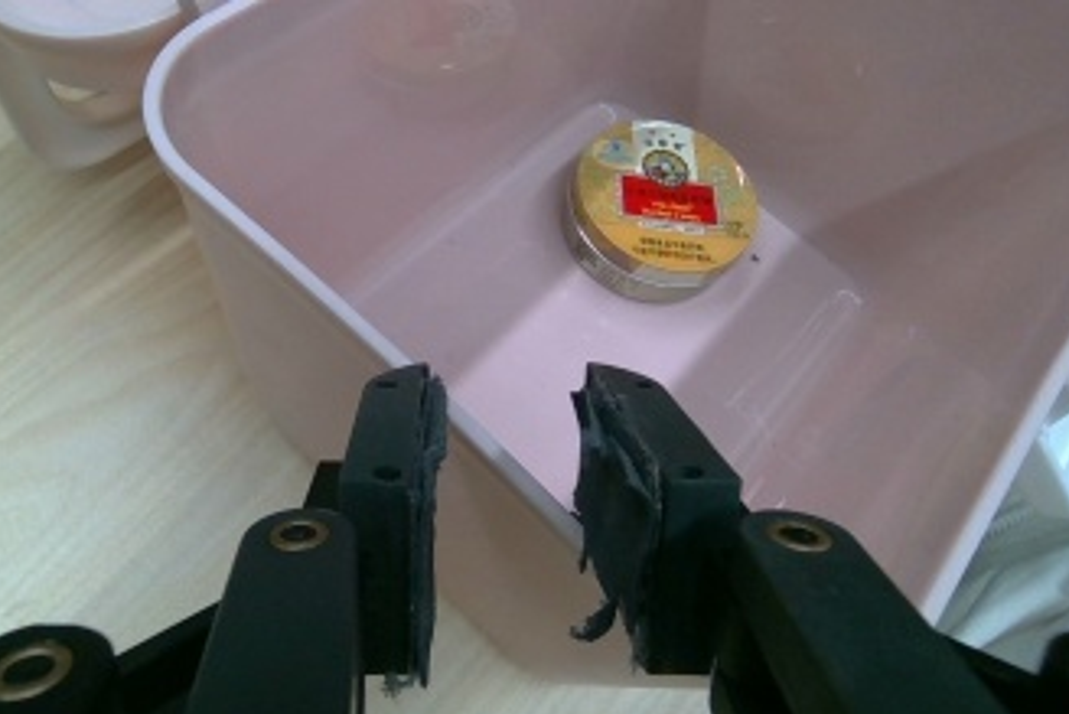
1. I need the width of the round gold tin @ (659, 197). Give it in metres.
That'd be about 0.068 metres.
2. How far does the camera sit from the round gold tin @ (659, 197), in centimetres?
Around 26.0 centimetres.
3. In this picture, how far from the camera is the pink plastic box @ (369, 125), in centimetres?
Looks like 19.7 centimetres.
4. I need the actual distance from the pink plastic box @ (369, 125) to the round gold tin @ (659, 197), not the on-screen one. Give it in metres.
Just about 0.118 metres.
